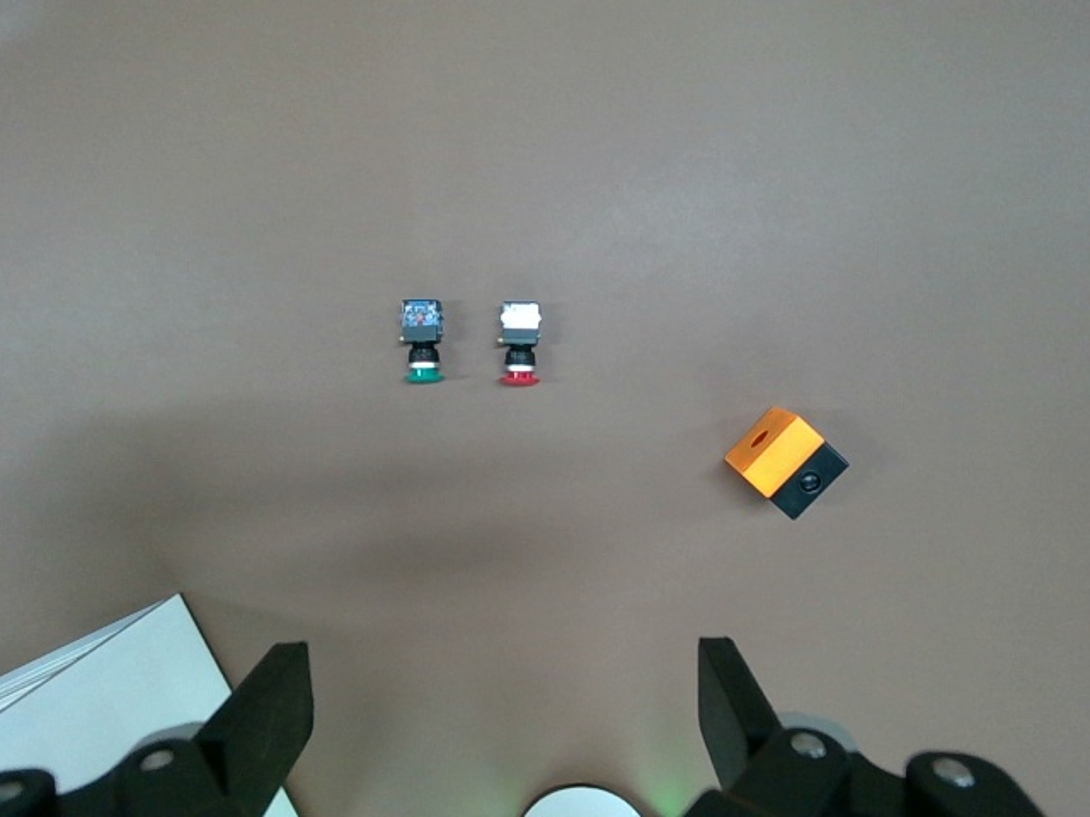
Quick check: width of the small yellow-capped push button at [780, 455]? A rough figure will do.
9cm
